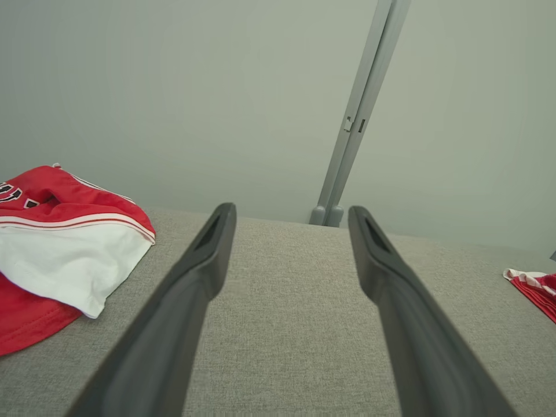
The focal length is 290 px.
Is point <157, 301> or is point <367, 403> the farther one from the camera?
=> point <367, 403>
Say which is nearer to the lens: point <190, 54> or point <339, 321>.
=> point <339, 321>
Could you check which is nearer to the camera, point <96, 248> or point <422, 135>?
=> point <96, 248>
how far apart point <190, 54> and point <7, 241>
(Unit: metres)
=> 0.417 m
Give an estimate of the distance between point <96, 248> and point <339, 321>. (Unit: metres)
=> 0.236 m
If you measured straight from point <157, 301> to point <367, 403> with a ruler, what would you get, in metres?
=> 0.216 m
